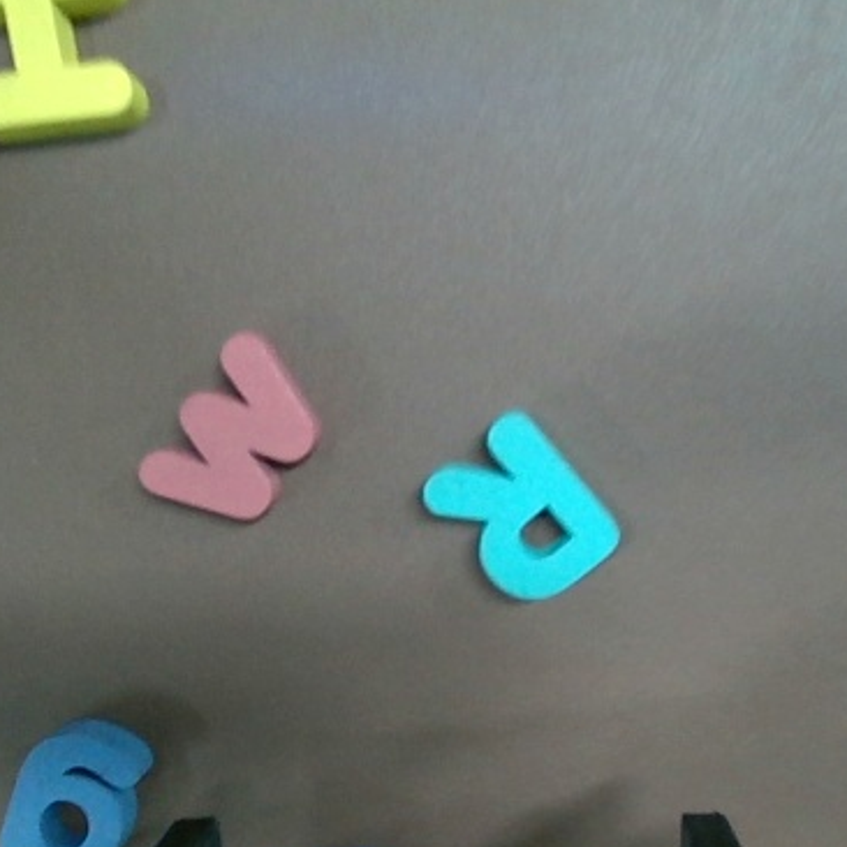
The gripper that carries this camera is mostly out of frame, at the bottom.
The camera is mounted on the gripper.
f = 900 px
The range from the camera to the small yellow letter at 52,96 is 158 millimeters.
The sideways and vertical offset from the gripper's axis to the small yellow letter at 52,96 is 71 millimeters left and 134 millimeters up.
